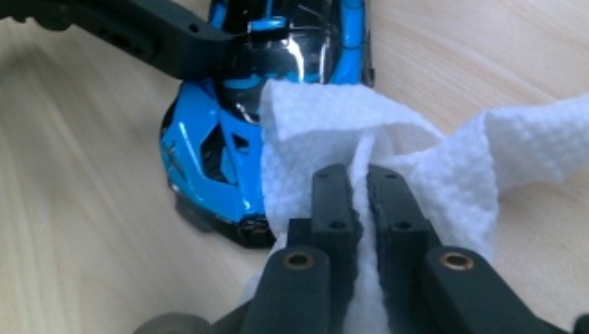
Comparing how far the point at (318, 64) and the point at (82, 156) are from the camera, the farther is the point at (82, 156).
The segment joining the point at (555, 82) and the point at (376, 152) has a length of 3 inches.
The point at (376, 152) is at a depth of 4 inches.
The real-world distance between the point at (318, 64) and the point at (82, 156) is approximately 4 inches.
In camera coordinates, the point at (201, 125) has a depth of 5 inches.
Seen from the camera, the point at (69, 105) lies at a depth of 7 inches.
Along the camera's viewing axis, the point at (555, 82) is 5 inches out.
